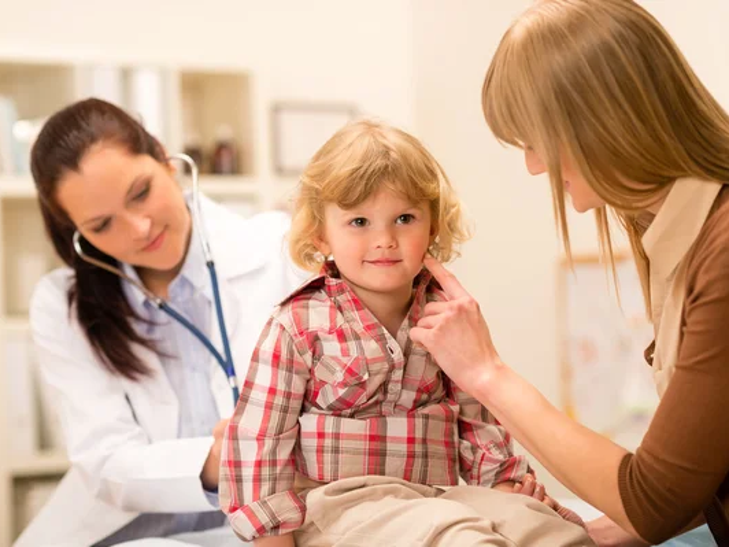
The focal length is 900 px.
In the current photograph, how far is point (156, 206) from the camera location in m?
1.81

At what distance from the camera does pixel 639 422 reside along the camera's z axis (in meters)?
2.84

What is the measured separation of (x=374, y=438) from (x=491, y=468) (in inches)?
7.5

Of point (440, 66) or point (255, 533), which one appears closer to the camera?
point (255, 533)

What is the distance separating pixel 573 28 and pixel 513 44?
75 millimetres

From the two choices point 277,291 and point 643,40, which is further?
point 277,291

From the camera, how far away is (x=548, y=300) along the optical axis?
3.25m

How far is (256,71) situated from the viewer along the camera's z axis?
11.0 feet

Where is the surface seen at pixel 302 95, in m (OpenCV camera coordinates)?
(-0.26, -0.76, 3.83)

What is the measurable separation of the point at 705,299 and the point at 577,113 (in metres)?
0.26

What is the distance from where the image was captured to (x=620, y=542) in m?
1.31

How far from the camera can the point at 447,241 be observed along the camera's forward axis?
1.31 meters

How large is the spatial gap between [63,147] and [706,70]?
168 cm

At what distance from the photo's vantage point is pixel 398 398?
1.26m

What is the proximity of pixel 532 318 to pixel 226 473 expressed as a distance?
7.31 feet

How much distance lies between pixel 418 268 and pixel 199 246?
780 mm

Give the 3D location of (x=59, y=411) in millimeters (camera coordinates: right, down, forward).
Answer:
(-640, 290, 1899)

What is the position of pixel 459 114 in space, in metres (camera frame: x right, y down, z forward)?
(0.38, -0.64, 3.62)

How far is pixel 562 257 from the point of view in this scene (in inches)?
127

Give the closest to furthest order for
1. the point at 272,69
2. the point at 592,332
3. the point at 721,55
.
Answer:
the point at 721,55 → the point at 592,332 → the point at 272,69

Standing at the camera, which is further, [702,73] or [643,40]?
[702,73]

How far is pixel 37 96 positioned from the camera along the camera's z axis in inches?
124

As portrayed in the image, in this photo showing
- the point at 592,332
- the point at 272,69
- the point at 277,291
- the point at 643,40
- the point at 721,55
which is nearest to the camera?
the point at 643,40
